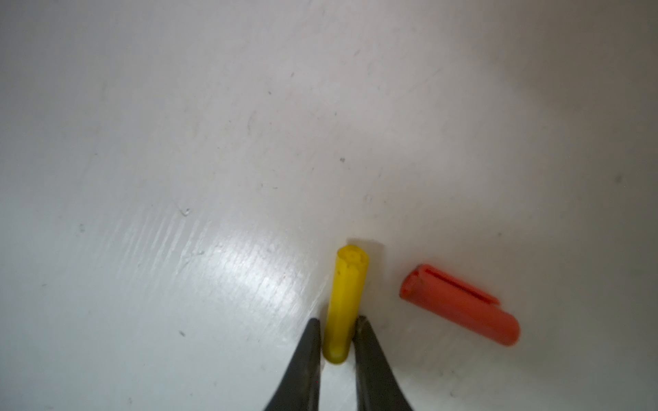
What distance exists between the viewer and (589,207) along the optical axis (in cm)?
8.3

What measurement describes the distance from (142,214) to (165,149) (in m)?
0.029

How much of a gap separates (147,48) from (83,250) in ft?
0.288

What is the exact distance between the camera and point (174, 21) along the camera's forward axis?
0.088 m

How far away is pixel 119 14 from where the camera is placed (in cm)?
9.0

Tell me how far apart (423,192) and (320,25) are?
69 mm

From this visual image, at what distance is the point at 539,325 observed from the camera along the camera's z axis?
90mm

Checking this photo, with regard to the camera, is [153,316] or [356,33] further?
[153,316]

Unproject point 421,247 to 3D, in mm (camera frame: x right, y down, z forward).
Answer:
(33, 17, 90)

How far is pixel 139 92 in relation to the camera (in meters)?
0.093

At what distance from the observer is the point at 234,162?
3.64 inches

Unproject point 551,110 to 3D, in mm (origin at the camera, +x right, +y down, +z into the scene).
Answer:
(76, -29, 81)

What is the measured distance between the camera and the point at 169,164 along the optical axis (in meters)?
0.095

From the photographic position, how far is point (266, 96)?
0.290 feet

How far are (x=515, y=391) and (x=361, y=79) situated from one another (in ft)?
0.431

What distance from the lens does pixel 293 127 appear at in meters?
0.089

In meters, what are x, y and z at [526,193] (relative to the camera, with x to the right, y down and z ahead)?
(0.070, -0.002, 0.085)

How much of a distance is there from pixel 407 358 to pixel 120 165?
14.2cm

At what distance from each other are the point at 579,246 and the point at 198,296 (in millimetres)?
153
